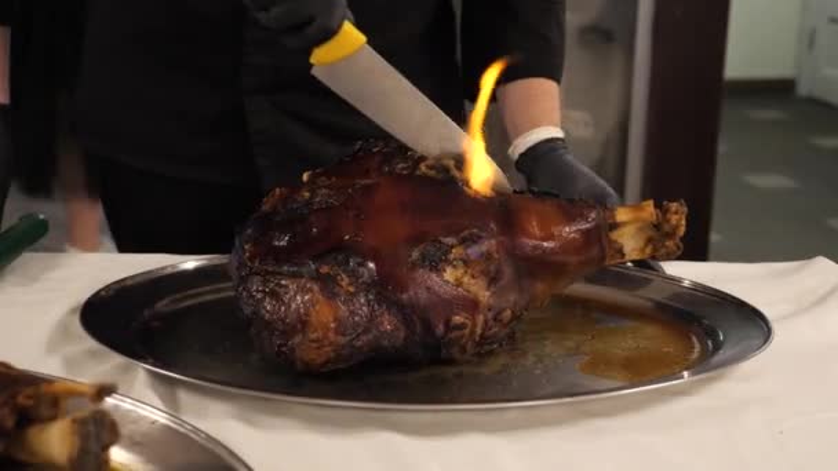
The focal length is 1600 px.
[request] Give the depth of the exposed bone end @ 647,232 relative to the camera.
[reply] 4.8ft
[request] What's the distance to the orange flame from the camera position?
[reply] 5.0ft
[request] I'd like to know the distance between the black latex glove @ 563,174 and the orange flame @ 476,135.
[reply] 1.0ft
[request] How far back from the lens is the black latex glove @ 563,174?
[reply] 5.9ft
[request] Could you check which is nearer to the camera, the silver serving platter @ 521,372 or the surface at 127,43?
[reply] The silver serving platter @ 521,372
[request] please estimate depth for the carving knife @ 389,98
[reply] 4.9ft
